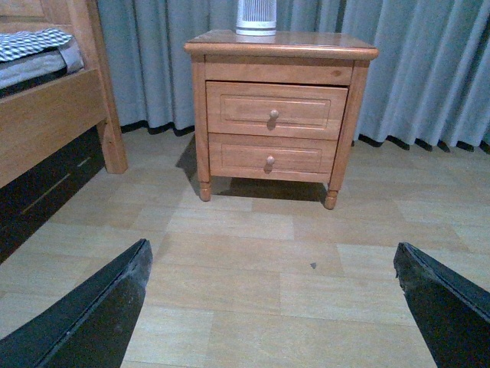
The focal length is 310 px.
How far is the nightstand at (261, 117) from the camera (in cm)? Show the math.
Actual span ≈ 42.6 cm
Edges: (195, 115), (356, 122)
Apparent span = √((356 − 195)² + (122 − 115)²) = 161 px
Depth = focal length × actual span ÷ apparent span = 310 × 42.6 ÷ 161 = 82.0 cm
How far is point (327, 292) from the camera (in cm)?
70.5
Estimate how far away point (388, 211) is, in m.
0.992
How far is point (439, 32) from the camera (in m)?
1.116
